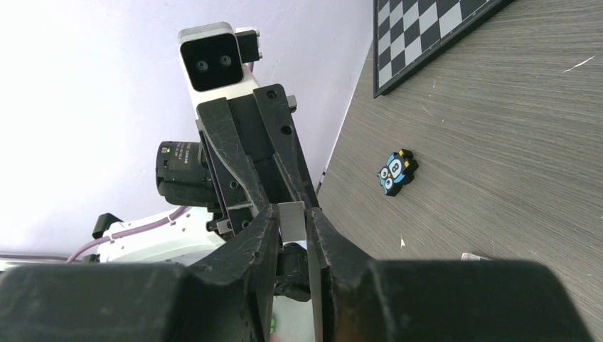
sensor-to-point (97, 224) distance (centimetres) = 42.9
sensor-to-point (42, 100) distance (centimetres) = 58.9
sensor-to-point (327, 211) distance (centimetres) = 70.7
